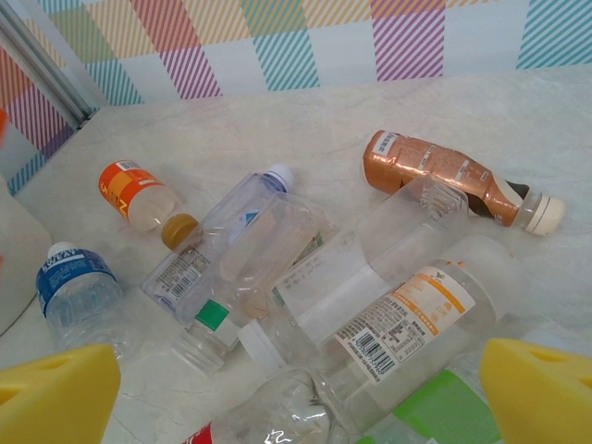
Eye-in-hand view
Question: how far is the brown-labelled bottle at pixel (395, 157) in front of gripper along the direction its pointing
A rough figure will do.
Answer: 24 cm

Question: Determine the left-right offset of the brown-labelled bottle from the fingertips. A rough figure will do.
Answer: right 9 cm

